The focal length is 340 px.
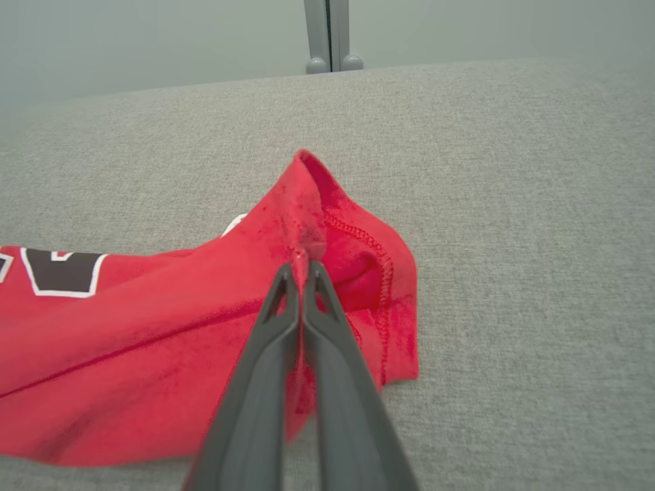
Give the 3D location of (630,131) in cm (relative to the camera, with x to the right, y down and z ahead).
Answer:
(19.4, -7.3, 23.0)

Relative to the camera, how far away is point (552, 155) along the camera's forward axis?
21.7 centimetres

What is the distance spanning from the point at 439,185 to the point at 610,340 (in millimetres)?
106

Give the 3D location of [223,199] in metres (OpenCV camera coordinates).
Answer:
(-0.065, -0.029, 0.207)

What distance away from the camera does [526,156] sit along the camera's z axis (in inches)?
8.55

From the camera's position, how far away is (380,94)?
28.4cm

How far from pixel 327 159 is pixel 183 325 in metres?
0.148

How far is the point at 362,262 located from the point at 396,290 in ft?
0.062

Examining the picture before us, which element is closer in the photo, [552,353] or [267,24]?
[552,353]

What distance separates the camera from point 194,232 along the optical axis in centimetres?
19.2

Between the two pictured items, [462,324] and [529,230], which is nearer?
[462,324]

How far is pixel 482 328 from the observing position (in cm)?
15.1

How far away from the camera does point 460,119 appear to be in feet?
0.809

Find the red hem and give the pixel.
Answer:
(329,239)

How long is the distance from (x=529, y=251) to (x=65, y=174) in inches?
12.44

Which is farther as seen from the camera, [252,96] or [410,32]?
[410,32]

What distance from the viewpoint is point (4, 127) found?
31.4 centimetres

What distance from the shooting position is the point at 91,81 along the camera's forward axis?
673 mm
